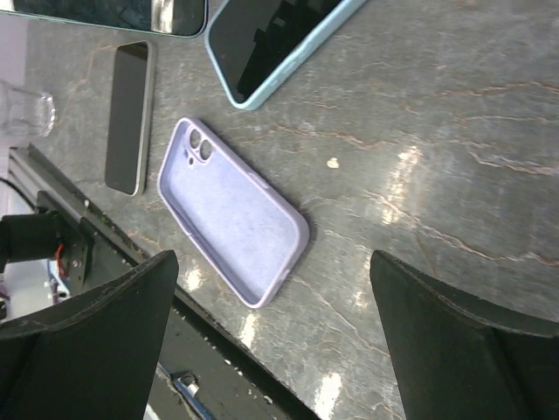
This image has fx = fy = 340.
Prompt: Gust hitting the phone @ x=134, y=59 on its centre-facing side: would it move left or right in the photo?
Response: left

Prompt: Would the phone get closer to the centre if the camera's view shifted right?
Response: no

